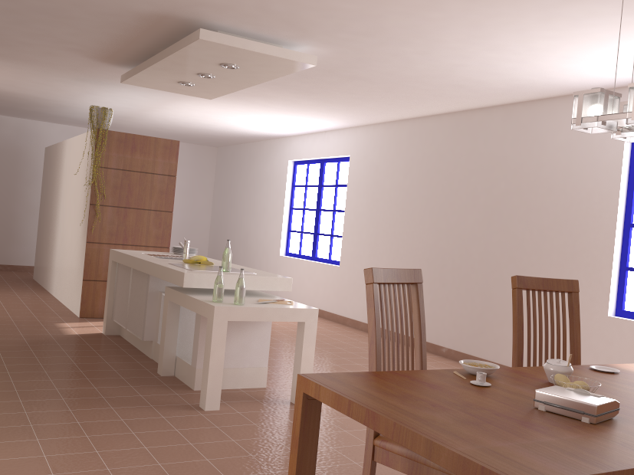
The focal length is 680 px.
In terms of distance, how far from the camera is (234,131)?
33.4ft

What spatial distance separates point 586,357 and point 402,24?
3.03 metres

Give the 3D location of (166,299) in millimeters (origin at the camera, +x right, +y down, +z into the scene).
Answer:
(-1098, 456, 4981)

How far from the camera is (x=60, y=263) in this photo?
8.42m

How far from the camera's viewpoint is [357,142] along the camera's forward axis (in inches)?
337

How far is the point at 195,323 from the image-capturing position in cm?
470

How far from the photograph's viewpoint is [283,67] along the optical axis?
16.8ft

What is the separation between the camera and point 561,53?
4.53 meters

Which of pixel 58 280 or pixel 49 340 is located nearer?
pixel 49 340

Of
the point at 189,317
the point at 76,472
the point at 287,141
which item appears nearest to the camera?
the point at 76,472

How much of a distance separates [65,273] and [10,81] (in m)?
2.27

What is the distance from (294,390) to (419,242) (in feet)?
10.6

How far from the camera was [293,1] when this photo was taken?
4004 millimetres

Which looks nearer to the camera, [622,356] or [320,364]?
[622,356]

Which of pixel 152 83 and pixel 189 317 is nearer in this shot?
pixel 189 317

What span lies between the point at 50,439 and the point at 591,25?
3.72 meters

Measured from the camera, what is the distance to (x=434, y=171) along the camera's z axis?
23.7ft

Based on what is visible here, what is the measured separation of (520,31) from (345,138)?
4.76 metres

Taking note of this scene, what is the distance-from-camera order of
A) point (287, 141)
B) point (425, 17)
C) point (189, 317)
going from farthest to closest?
point (287, 141) → point (189, 317) → point (425, 17)

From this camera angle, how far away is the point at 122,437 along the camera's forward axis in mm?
3559

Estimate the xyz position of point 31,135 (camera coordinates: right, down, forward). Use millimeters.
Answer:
(-4682, -1669, 11179)

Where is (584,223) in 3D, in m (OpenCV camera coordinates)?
(2.17, -0.12, 5.51)

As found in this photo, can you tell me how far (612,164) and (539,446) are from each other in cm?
433
